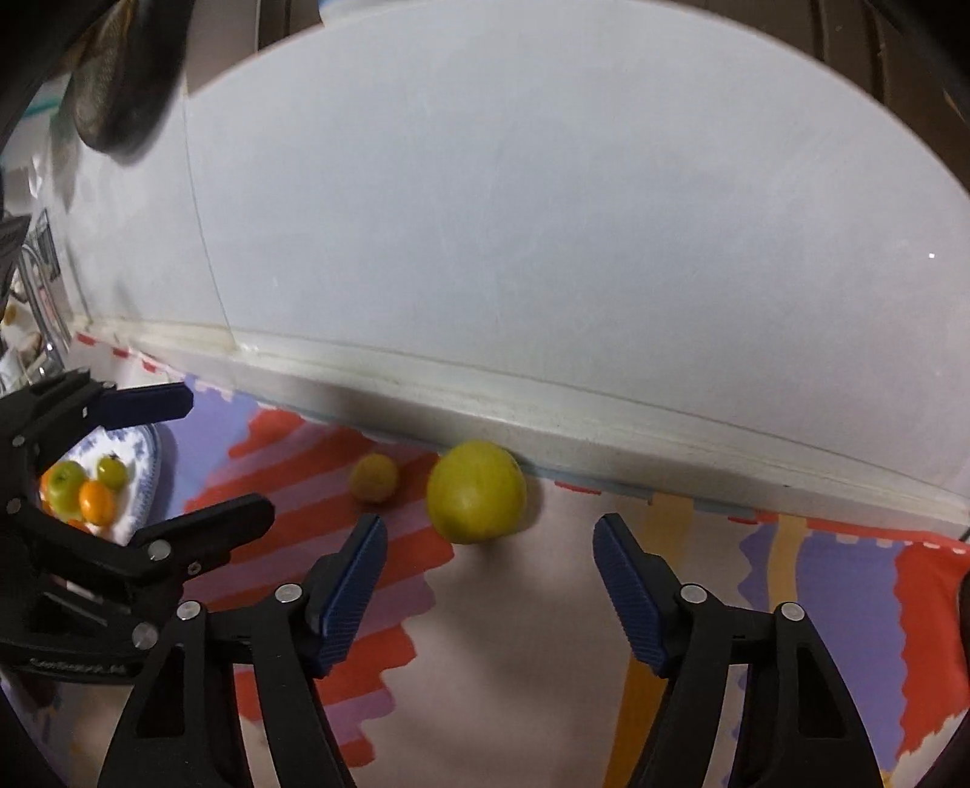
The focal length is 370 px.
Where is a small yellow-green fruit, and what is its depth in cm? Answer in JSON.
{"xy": [375, 477], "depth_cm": 19.0}
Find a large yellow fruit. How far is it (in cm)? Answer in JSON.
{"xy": [476, 485], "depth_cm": 16.1}
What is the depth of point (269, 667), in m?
0.048
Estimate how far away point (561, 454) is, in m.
0.193
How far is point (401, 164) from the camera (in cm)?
12.7
